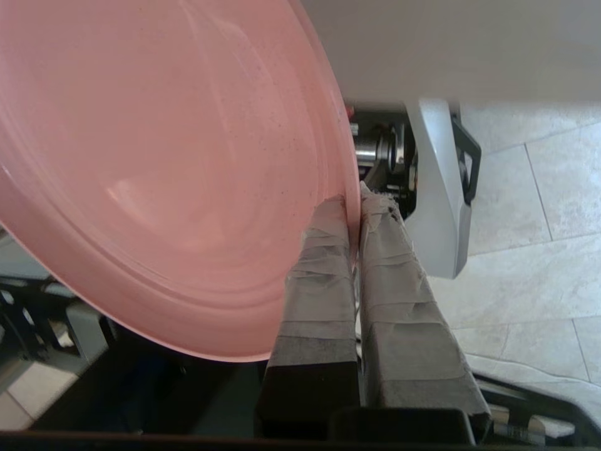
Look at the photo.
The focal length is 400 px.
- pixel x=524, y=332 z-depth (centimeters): 136.2
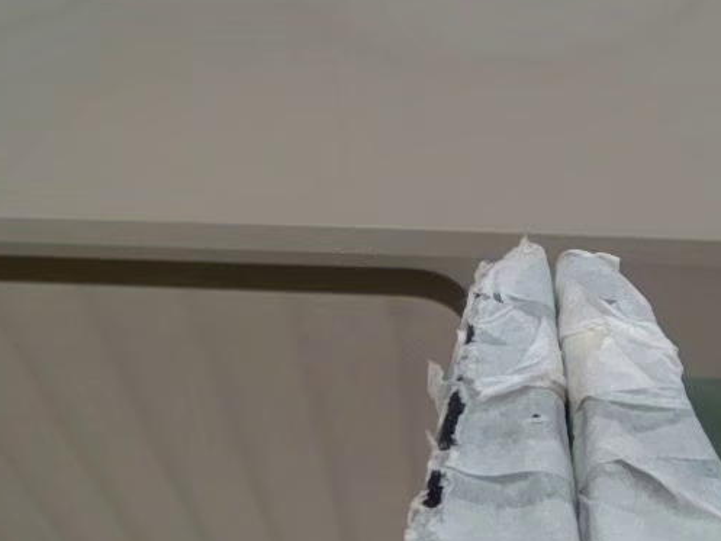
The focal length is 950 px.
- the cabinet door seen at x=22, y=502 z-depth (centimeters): 54.8
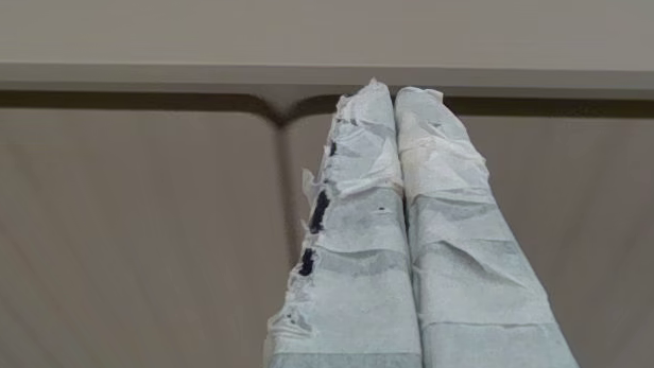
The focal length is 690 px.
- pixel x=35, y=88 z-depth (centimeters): 39.6
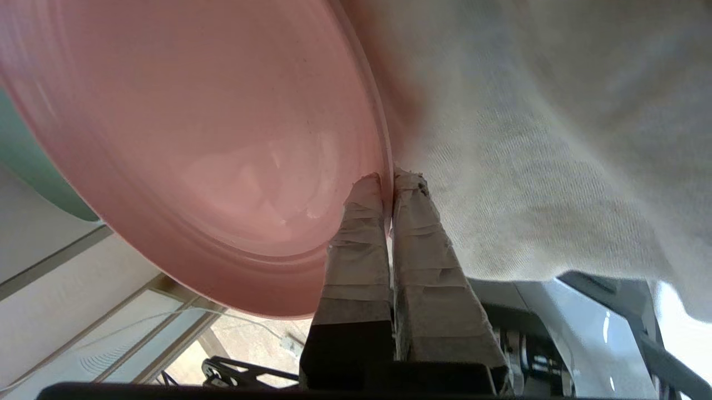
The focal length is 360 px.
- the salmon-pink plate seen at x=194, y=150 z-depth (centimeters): 20.2
